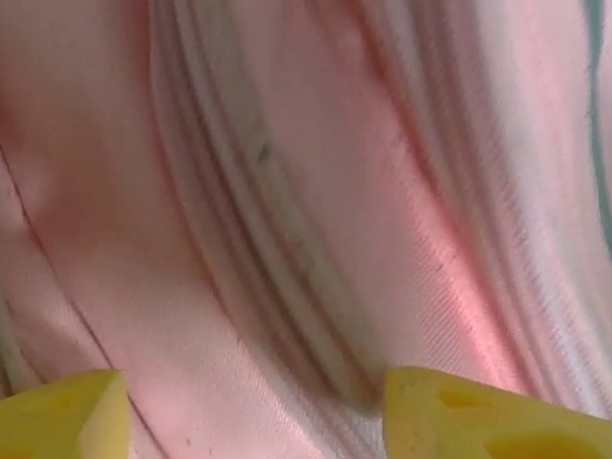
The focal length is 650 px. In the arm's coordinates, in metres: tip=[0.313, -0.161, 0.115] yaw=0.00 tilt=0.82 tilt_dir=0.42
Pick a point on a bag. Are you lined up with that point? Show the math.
Bag: at (255, 83)
Where the gripper would land if lowered straight down: (209, 370)
Error right in the image ≈ 0.002 m
Error up in the image ≈ 0.045 m
Image right, in the arm's axes = (cos(yaw), sin(yaw)) = (cos(0.00), sin(0.00)) = (1.000, 0.000)
Image up, in the arm's axes = (-sin(yaw), cos(yaw)) = (0.000, 1.000)
Move = error right · image right + error up · image up = 0.002 · (1.000, 0.000) + 0.045 · (0.000, 1.000) = (0.002, 0.045) m
Goal = tip + move = (0.313, -0.161) + (0.002, 0.045) = (0.315, -0.116) m
Distance to move = √(0.002² + 0.045²) = 0.045 m
Lined up (within 0.02 m)? 0.045 ≥ 0.02, so no
